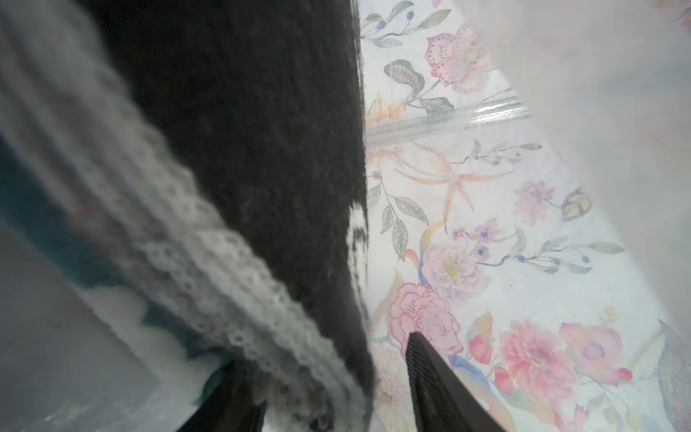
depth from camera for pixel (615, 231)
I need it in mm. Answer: 459 millimetres or so.
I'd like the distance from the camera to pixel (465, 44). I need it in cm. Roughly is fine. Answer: The camera is 45 centimetres from pixel (465, 44).
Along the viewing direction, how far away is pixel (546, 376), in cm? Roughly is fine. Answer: Its depth is about 42 centimetres.
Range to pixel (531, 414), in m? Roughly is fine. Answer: It's roughly 0.41 metres from the lens.
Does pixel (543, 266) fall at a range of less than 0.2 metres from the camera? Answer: Nope.
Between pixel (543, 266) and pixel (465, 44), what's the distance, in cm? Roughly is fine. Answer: They're about 42 centimetres apart.
